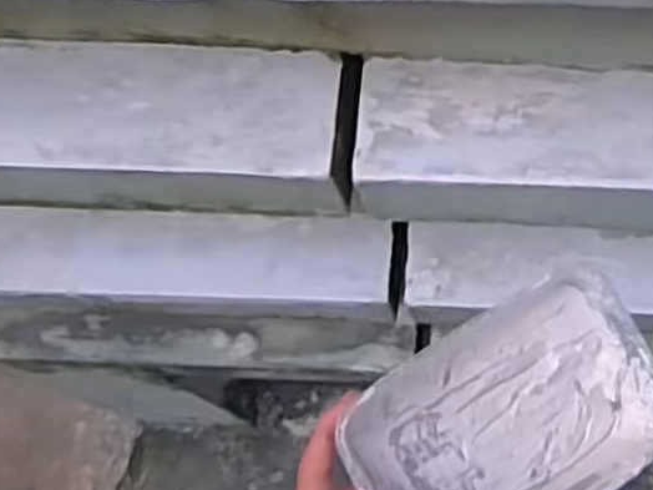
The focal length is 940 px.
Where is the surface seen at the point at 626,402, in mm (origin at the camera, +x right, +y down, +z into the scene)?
(171, 90, 517)

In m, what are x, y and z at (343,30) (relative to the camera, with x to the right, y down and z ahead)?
(0.013, -0.136, 0.615)

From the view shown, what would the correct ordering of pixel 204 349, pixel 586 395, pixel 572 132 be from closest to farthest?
1. pixel 586 395
2. pixel 572 132
3. pixel 204 349

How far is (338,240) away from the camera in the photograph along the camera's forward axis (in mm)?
898

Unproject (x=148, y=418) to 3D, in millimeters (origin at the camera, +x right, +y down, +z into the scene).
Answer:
(-288, 295, 1689)

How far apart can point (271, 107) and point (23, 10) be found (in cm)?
15.9

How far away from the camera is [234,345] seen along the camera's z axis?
117.4 centimetres

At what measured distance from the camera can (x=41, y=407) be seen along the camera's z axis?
5.759ft

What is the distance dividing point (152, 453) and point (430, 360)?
125.3 centimetres

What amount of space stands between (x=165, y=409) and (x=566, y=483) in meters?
1.245

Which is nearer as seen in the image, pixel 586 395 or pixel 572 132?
pixel 586 395

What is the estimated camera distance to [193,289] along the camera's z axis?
3.093 ft

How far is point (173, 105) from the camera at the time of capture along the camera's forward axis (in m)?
0.649

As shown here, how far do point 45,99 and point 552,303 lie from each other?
1.190ft

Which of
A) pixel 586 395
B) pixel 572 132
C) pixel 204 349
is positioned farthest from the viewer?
pixel 204 349

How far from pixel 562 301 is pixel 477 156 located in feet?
0.429

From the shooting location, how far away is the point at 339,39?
2.056 ft

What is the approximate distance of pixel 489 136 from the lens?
0.605 metres

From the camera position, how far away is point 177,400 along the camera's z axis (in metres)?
1.644

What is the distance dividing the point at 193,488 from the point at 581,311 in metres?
1.222

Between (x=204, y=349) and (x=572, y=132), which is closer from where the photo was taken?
(x=572, y=132)

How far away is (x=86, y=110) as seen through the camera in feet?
2.153
